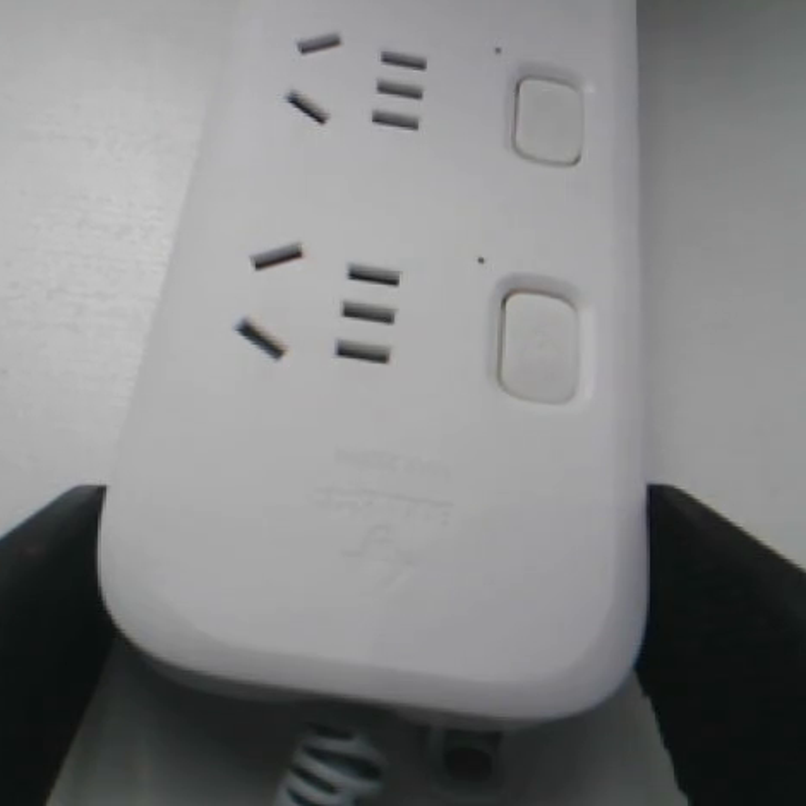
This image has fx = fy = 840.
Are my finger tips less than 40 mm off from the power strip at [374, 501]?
yes
